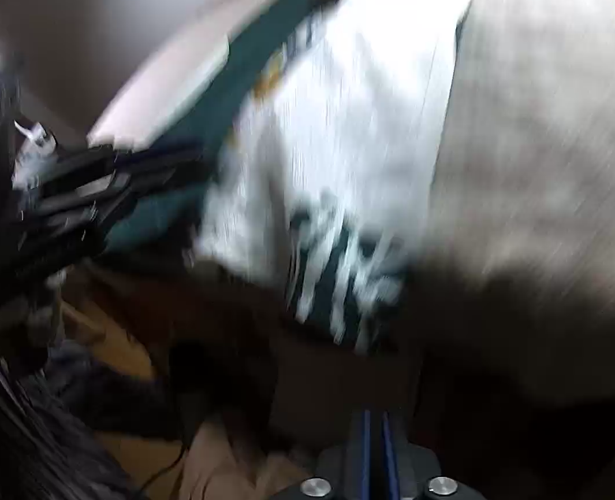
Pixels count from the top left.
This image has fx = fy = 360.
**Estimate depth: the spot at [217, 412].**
Approximately 36.0 centimetres.

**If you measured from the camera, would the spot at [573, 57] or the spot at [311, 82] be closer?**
The spot at [573, 57].

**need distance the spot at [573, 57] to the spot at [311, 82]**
Approximately 15.3 centimetres.

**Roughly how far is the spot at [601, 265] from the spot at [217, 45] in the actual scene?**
Approximately 49.7 centimetres.

